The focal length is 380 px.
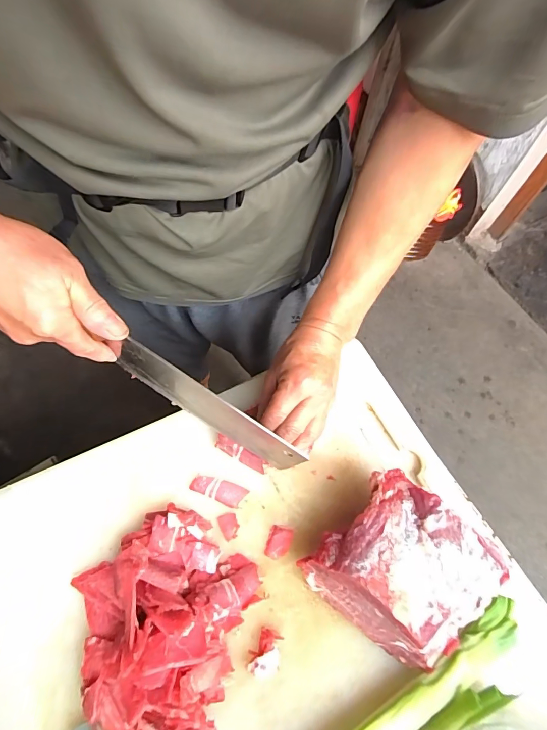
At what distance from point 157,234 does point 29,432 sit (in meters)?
1.147

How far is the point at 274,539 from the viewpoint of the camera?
14.44 inches

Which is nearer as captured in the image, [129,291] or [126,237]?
[126,237]

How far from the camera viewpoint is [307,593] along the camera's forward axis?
0.353 metres

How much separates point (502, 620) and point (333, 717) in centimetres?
16.9

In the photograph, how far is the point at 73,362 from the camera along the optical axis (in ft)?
4.528

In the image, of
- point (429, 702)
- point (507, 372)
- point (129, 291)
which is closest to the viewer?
point (429, 702)

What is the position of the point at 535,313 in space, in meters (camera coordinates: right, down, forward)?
(0.987, -0.195, 1.430)

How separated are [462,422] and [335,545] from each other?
3.474 ft

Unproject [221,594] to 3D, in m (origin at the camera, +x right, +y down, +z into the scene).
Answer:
(-0.044, 0.198, 0.326)

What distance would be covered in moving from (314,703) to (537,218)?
6.422ft

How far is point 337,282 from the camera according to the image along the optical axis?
372 millimetres

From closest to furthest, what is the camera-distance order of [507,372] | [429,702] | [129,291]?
1. [429,702]
2. [129,291]
3. [507,372]

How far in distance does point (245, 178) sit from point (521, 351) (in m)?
1.419

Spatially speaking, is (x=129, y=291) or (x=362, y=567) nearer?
(x=362, y=567)

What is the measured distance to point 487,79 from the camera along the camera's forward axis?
24.4 centimetres

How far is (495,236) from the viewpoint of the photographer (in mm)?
1529

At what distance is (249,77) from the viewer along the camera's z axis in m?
0.210

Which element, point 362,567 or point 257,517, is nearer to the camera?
point 362,567

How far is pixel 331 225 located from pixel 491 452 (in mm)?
1072

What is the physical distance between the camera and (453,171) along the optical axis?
306mm

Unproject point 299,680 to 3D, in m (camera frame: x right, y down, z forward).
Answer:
(0.023, 0.268, 0.323)

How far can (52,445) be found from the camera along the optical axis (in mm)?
1213
